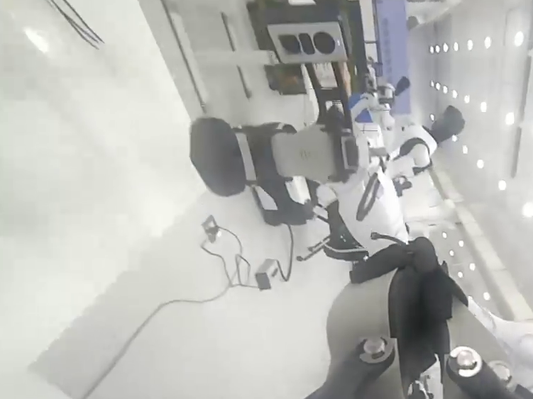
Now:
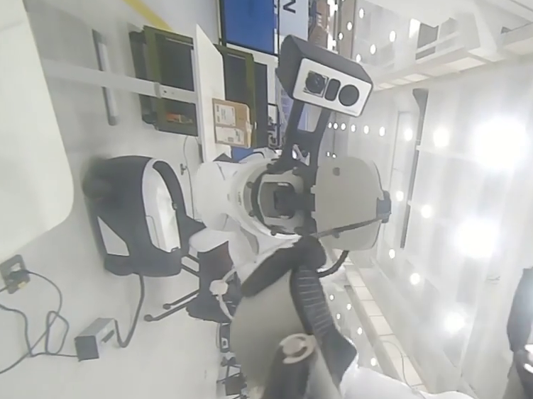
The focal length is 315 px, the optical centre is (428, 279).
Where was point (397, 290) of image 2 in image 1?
[509, 224]
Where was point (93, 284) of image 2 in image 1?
[259, 233]
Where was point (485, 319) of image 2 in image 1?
out of view
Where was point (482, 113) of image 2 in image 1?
out of view
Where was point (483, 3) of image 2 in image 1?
out of view
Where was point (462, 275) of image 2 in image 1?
out of view
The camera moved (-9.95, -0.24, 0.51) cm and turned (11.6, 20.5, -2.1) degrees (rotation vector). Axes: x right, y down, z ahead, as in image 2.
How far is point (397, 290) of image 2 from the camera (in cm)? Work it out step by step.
Match in image 1: (509, 224)
Lens distortion: small
Without the rotation = (509, 224) rotated by (-11.6, -20.5, 2.1) degrees = (395, 290)
Parallax in x = 395 - 397 = -2 px, too small to triangulate
Depth by eye ≈ 775.0 cm
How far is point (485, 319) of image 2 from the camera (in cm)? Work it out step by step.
Match in image 1: out of view, so can't triangulate
Depth by eye ≈ 617.8 cm
